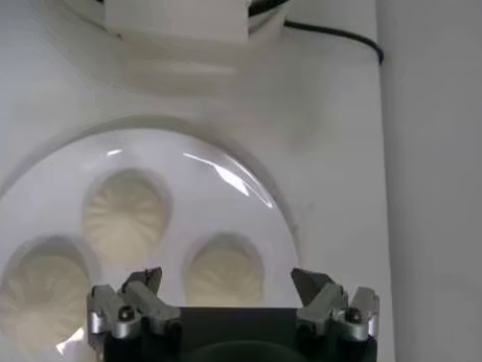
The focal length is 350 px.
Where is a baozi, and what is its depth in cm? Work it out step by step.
Position in the image: (225, 274)
Edge pixels: (186, 277), (261, 277)
Size in pixels = 261 - 186 = 75 px
True size ~ 7.9 cm
Distance = focal length * true size / size in pixels = 350 * 7.9 / 75 = 36.9 cm
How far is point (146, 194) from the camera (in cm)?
34.3
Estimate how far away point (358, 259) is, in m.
0.398
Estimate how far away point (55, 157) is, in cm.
32.5
